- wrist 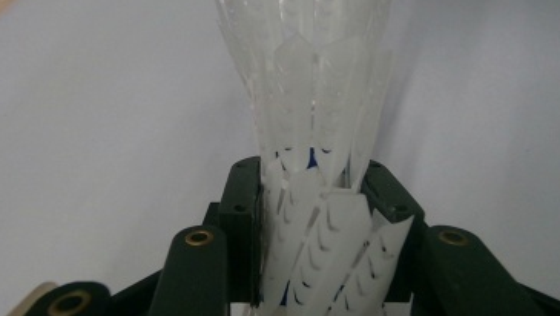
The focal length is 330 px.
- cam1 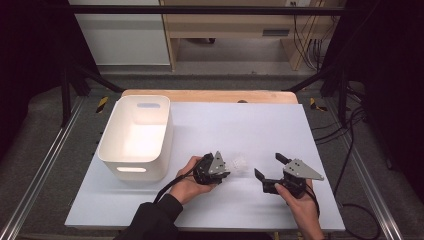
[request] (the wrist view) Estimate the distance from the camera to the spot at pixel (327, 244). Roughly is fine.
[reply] About 7 cm.
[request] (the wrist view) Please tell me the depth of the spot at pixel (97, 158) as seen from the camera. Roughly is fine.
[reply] About 17 cm.
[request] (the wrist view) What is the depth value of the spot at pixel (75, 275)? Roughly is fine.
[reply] About 14 cm.
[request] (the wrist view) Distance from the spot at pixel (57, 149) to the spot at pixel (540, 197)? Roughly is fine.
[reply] About 23 cm.
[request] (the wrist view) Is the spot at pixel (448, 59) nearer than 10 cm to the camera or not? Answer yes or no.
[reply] No.
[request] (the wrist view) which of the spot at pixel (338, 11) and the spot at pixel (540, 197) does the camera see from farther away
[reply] The spot at pixel (540, 197).
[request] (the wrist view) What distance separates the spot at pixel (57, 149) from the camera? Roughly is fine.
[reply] About 18 cm.
